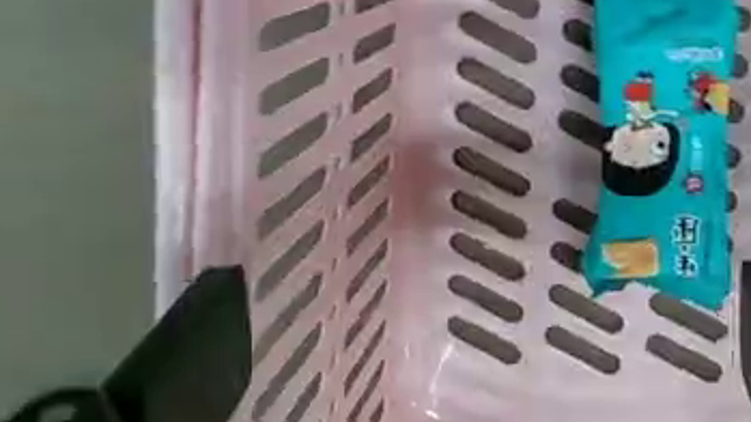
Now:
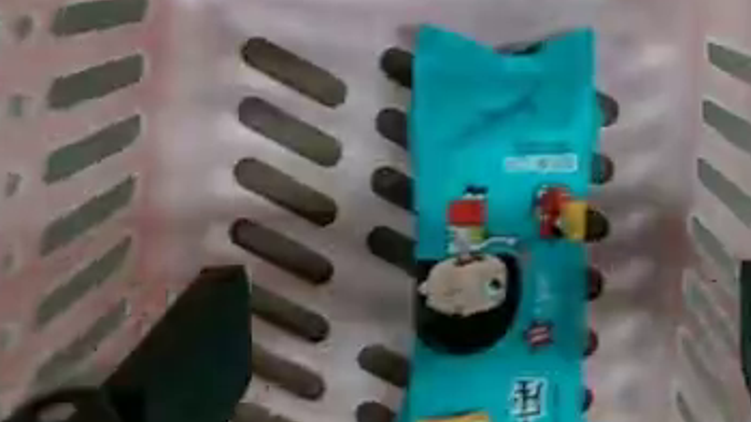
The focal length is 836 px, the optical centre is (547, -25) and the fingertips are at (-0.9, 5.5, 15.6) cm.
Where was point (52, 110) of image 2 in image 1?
[356, 13]
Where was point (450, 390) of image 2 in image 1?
[627, 222]
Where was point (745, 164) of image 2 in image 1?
out of view
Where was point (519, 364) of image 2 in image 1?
[679, 205]
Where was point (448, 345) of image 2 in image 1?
[625, 189]
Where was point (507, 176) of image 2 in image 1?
[668, 64]
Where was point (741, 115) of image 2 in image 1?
out of view
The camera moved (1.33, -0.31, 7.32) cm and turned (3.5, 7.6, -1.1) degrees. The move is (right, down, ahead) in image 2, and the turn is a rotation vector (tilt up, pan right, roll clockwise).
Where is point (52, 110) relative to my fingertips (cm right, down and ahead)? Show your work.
Same point in image 1: (356, 13)
Lens distortion: small
Without the rotation = (356, 13) rotated by (-3.5, -7.6, 1.1) degrees = (232, 62)
Shift in x = 232 - 52 = 180 px
Pixels from centre = 232 - 547 = -315 px
Depth = (focal length · move right - pixels from centre · move ahead) / shift = (836 · 1.33 - (-315) · 7.32) / 180 = (1111.88 - (-2305.8)) / 180 = 3417.68 / 180 = 19.0 cm
Right of the camera ≈ -11.4 cm
Down from the camera ≈ 3.1 cm
Offset = (right, down, depth) - fingertips = (-11.4, 3.1, 19.0) - (-0.9, 5.5, 15.6) = (-10.5, -2.4, 3.4) cm
Between the fingers? no
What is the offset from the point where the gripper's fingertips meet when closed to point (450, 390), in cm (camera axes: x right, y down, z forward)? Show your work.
Same point in image 1: (627, 222)
Lens distortion: small
Without the rotation = (627, 222) rotated by (-3.5, -7.6, 1.1) degrees = (511, 278)
Shift in y = 278 - 390 = -112 px
Pixels from centre = 278 - (-25) = 303 px
Depth = (focal length · move down - pixels from centre · move ahead) / shift = (836 · (-0.31) - 303 · 7.32) / (-112) = (-259.16 - 2217.96) / (-112) = -2477.12 / (-112) = 22.1 cm
Right of the camera = (x - centre x) · depth / focal length = (450 - 547) · 22.1 / 836 = -2.6 cm
Down from the camera = (y - centre y) · depth / focal length = (390 - (-25)) · 22.1 / 836 = 11.0 cm
Offset = (right, down, depth) - fingertips = (-2.6, 11.0, 22.1) - (-0.9, 5.5, 15.6) = (-1.7, 5.5, 6.5) cm
Between the fingers? no
